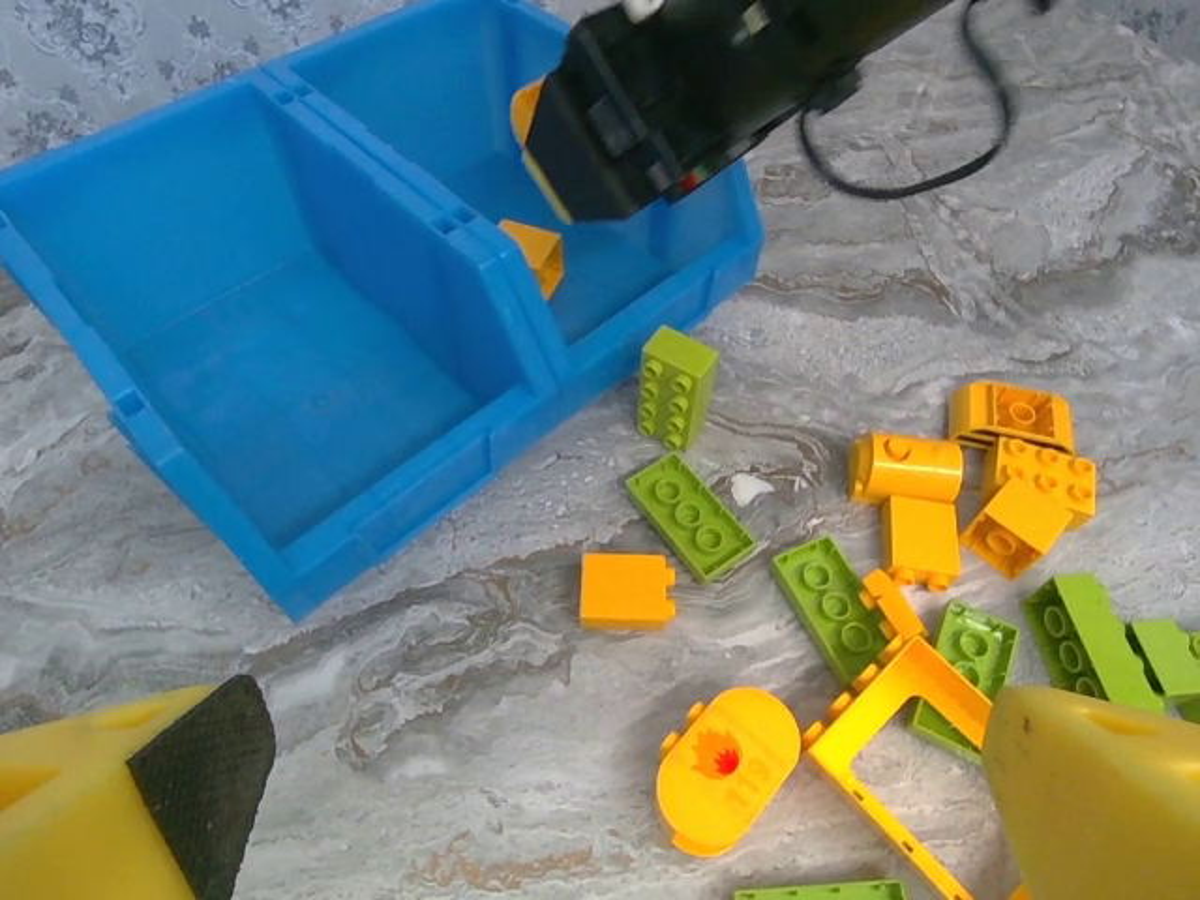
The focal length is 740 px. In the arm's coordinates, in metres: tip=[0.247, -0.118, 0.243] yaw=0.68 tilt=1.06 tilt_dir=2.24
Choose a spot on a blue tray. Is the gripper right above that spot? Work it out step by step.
Blue tray: at (297, 304)
Going straight down, the gripper lands at: (618, 889)
Error right in the picture ≈ -0.190 m
Error up in the picture ≈ 0.301 m
Picture right, in the arm's axes = (cos(yaw), sin(yaw)) = (cos(0.68), sin(0.68)) = (0.778, 0.629)
Picture up, in the arm's axes = (-sin(yaw), cos(yaw)) = (-0.629, 0.778)
Move = error right * picture right + error up * picture up = -0.190 * (0.778, 0.629) + 0.301 * (-0.629, 0.778) = (-0.337, 0.115) m
Goal = tip + move = (0.247, -0.118) + (-0.337, 0.115) = (-0.090, -0.003) m
Distance to move = sqrt((-0.337)^2 + 0.115^2) = 0.356 m
Lined up (within 0.02 m)? 0.356 >= 0.02, so no
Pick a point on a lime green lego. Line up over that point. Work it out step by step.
Lime green lego: at (677, 364)
Going straight down, the gripper lands at: (618, 889)
Error right in the picture ≈ 0.029 m
Error up in the picture ≈ 0.206 m
Picture right, in the arm's axes = (cos(yaw), sin(yaw)) = (cos(0.68), sin(0.68)) = (0.778, 0.629)
Picture up, in the arm's axes = (-sin(yaw), cos(yaw)) = (-0.629, 0.778)
Move = error right * picture right + error up * picture up = 0.029 * (0.778, 0.629) + 0.206 * (-0.629, 0.778) = (-0.107, 0.179) m
Goal = tip + move = (0.247, -0.118) + (-0.107, 0.179) = (0.140, 0.061) m
Distance to move = sqrt((-0.107)^2 + 0.179^2) = 0.209 m
Lined up to begin with (within 0.02 m)? 0.209 >= 0.02, so no
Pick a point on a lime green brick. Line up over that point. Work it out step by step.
Lime green brick: at (1090, 657)
Going straight down, the gripper lands at: (618, 889)
Error right in the picture ≈ 0.196 m
Error up in the picture ≈ 0.080 m
Picture right, in the arm's axes = (cos(yaw), sin(yaw)) = (cos(0.68), sin(0.68)) = (0.778, 0.629)
Picture up, in the arm's axes = (-sin(yaw), cos(yaw)) = (-0.629, 0.778)
Move = error right * picture right + error up * picture up = 0.196 * (0.778, 0.629) + 0.080 * (-0.629, 0.778) = (0.102, 0.186) m
Goal = tip + move = (0.247, -0.118) + (0.102, 0.186) = (0.349, 0.068) m
Distance to move = sqrt(0.102^2 + 0.186^2) = 0.212 m
Lined up to begin with (within 0.02 m)? 0.212 >= 0.02, so no
